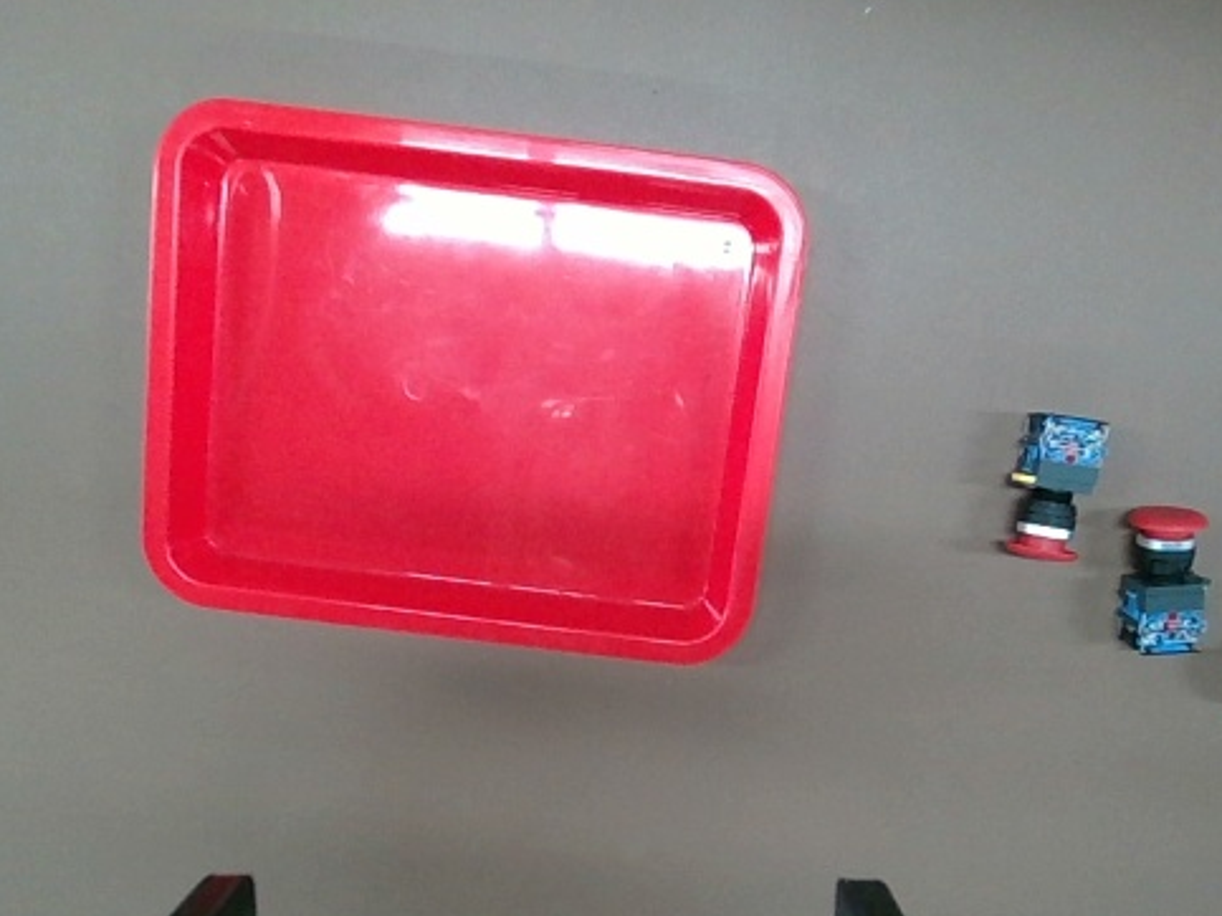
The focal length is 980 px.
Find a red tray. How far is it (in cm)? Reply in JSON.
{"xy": [464, 398], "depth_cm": 53.9}
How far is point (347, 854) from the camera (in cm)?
60.6
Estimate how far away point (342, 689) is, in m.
0.582
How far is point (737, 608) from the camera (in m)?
0.535
